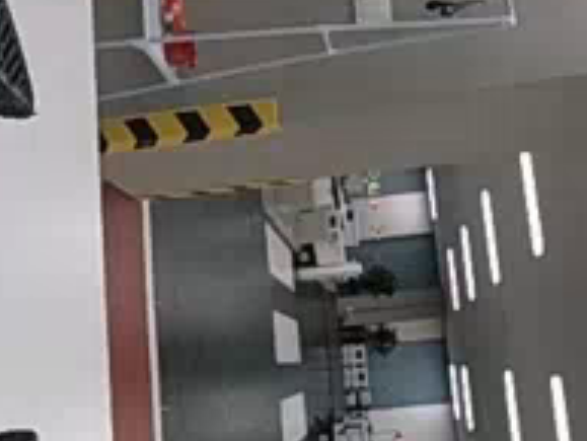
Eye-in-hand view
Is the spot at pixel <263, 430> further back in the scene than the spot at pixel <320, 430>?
Nope
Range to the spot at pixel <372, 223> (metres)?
9.52 meters
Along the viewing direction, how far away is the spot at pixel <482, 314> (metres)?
8.36 meters
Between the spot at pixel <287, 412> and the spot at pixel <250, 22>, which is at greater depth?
The spot at pixel <287, 412>
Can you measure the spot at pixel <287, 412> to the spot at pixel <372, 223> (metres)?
3.54 meters
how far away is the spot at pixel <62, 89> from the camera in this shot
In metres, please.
0.62 meters
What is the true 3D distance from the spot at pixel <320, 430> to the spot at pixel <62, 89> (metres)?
8.71 meters
